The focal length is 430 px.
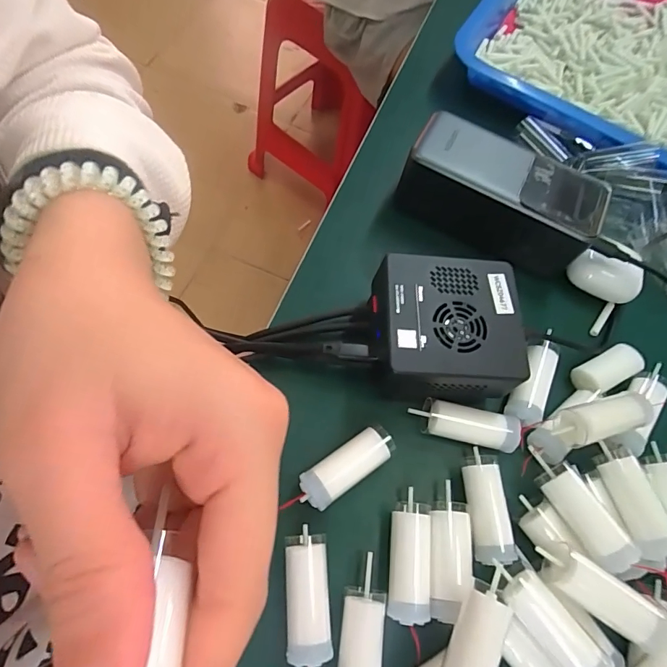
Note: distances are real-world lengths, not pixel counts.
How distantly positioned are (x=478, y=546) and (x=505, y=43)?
1.380 ft

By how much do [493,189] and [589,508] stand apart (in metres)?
0.19

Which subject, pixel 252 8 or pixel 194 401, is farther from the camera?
pixel 252 8

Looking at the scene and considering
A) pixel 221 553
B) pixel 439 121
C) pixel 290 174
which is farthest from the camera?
pixel 290 174

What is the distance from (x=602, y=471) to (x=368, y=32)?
2.361ft

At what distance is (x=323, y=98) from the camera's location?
1.35 m

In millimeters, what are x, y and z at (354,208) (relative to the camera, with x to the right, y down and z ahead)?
(15, -93, 324)

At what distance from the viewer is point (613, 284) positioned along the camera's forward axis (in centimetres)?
29.6

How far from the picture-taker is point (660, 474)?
249 mm

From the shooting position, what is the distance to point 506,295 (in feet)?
0.80

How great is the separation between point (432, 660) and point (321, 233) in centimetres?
26.4

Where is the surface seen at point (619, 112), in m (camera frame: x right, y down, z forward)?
(0.232, -0.179, 0.352)

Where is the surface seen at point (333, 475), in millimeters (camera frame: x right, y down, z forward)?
(0, 74, 226)

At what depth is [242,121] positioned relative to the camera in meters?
1.34

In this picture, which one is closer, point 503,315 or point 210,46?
point 503,315

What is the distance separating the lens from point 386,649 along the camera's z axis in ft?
0.70

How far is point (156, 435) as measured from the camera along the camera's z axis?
0.10 metres

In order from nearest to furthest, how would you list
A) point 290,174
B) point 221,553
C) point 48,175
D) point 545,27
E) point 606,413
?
point 221,553
point 48,175
point 606,413
point 545,27
point 290,174

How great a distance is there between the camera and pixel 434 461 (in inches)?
9.77

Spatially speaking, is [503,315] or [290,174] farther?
[290,174]

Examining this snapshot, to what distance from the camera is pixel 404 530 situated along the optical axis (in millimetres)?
219

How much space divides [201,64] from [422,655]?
1.77 metres

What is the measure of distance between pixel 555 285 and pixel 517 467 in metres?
0.14
